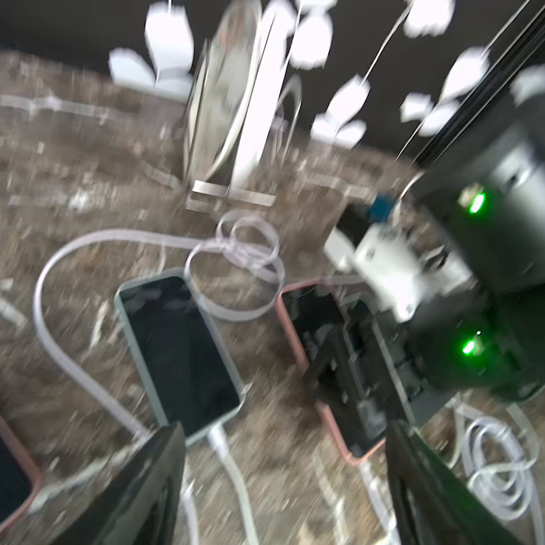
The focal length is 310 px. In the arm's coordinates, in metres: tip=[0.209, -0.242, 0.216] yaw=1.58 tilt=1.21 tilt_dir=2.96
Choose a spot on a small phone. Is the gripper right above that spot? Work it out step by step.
Small phone: pixel (187, 369)
Spot straight below the gripper: (171, 496)
Offset right in the picture ≈ -0.007 m (as if seen from straight overhead; perspective puts the point's pixel right of the landing spot)
Offset up in the picture ≈ 0.089 m
Picture right, in the arm's axes = (cos(yaw), sin(yaw)) = (cos(1.58), sin(1.58)) = (-0.009, 1.000)
Picture up, in the arm's axes = (-sin(yaw), cos(yaw)) = (-1.000, -0.009)
Move = offset right × picture right + offset up × picture up = -0.007 × (-0.009, 1.000) + 0.089 × (-1.000, -0.009) = (-0.089, -0.008) m
Goal = tip + move = (0.209, -0.242) + (-0.089, -0.008) = (0.120, -0.250) m
Length of the move = √((-0.089)² + (-0.008)²) = 0.089 m
Lined up (within 0.02 m)? 0.089 ≥ 0.02, so no
